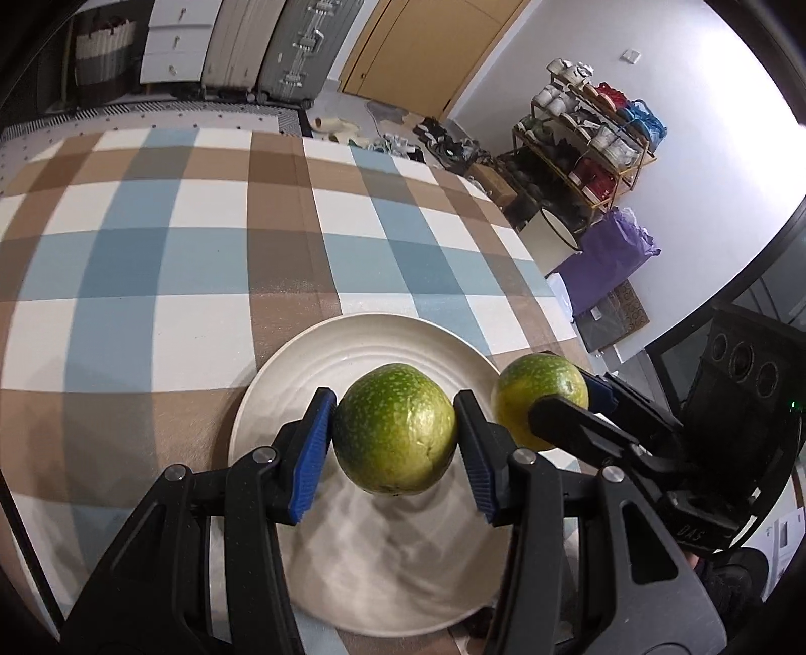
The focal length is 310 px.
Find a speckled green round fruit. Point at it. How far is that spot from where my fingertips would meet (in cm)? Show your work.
Where the fingertips would meet: at (394, 397), depth ≈ 13.1 cm
Speckled green round fruit: at (393, 421), depth ≈ 9.8 cm
Forward = object depth - fingertip depth = 9.8 - 13.1 = -3.3 cm
Right of the fingertips ≈ 0.0 cm
Down from the fingertips ≈ 0.0 cm
Total distance = sqrt(forward^2 + right^2 + down^2) = sqrt((-3.3)^2 + 0.0^2 + 0.0^2) = 3.3 cm
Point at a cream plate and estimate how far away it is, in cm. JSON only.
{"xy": [371, 565], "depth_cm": 14.9}
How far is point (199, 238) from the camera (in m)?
0.222
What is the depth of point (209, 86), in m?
1.200
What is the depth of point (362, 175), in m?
0.389
